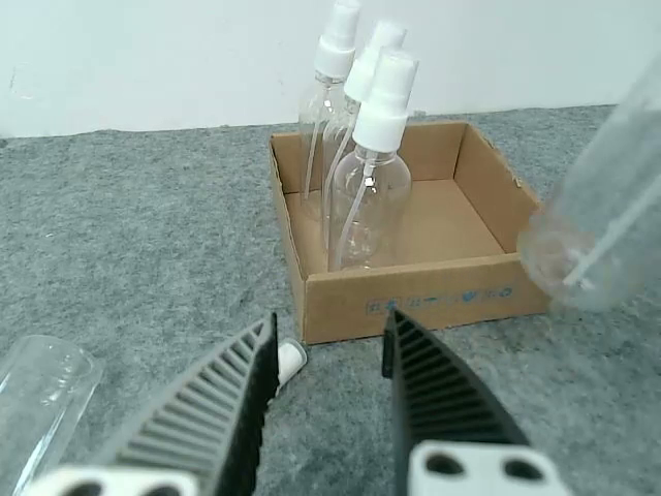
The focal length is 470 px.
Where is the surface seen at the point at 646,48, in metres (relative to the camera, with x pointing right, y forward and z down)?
(0.332, 0.485, -0.212)

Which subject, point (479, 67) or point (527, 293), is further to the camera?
point (479, 67)

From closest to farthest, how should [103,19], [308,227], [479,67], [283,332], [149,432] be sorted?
[149,432], [283,332], [308,227], [103,19], [479,67]

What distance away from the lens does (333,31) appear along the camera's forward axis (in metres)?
0.27

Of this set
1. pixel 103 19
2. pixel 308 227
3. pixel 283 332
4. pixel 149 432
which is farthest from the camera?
pixel 103 19

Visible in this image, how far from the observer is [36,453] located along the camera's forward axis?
22.3cm

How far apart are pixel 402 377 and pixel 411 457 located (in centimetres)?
2.3

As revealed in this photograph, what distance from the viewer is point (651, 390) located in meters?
0.25

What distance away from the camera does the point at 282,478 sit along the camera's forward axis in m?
0.21

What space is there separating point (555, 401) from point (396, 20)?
347 mm

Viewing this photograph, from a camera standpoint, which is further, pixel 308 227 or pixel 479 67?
pixel 479 67

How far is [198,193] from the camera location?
383 millimetres

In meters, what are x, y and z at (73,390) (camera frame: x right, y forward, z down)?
(-0.135, 0.247, 0.074)

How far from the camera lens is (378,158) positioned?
0.743 feet

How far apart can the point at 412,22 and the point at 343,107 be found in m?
0.21

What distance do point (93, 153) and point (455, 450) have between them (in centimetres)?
43.2

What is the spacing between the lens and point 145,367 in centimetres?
26.0

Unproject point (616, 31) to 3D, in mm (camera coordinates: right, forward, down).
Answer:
(290, 468, -221)

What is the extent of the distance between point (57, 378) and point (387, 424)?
0.18 meters

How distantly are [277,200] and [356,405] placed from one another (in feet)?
0.50

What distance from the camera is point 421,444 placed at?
0.259ft

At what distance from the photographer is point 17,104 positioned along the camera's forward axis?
422 mm

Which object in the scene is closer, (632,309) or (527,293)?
(527,293)
